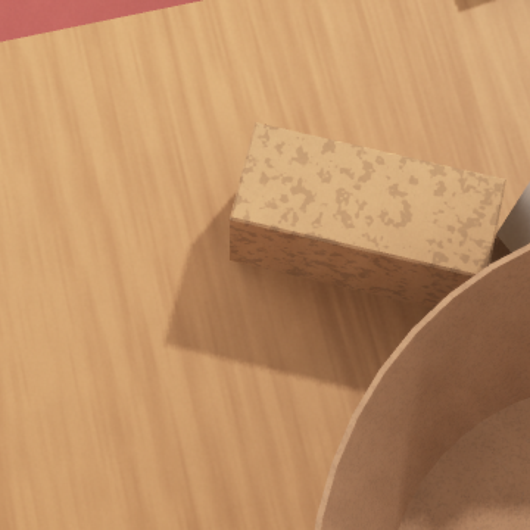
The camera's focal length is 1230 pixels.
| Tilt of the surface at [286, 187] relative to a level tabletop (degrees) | 0 |
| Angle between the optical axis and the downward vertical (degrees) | 17 |
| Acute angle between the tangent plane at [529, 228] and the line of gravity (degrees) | 0 |
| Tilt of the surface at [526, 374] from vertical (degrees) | 17 |
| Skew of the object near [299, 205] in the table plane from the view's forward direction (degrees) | 81 |
